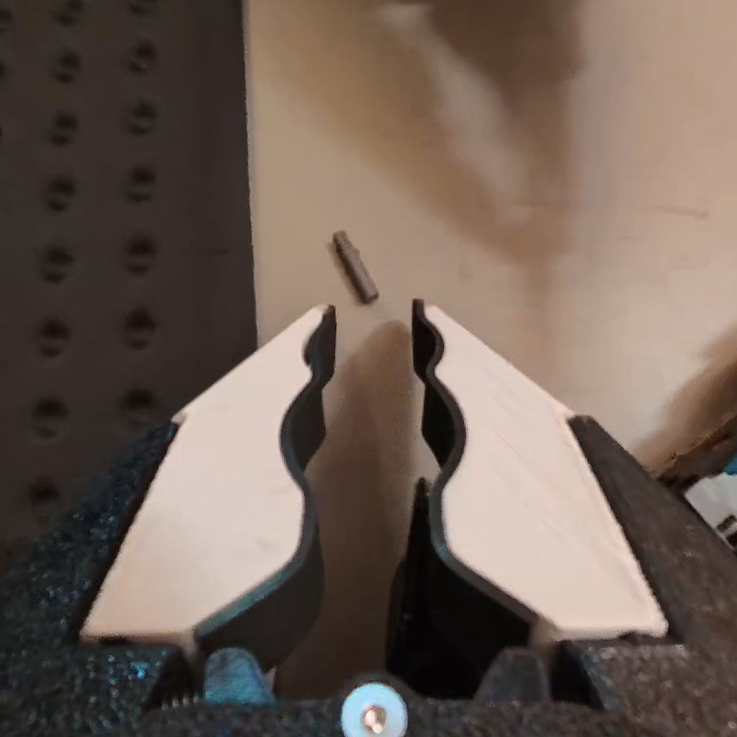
Camera-wise, the spot at pixel (699,63) or the spot at pixel (66,316), which is closer? Answer: the spot at pixel (66,316)
What is the true 3D distance from the spot at pixel (145,654) to the spot at pixel (547,41)? Answer: ~20.4 centimeters
Is the distance from the camera to the spot at pixel (145,654) smaller than the distance from the camera to the spot at pixel (541,64)? Answer: yep
Does the spot at pixel (120,470) appear closer to the camera than the spot at pixel (547,41) in this picture? Answer: yep
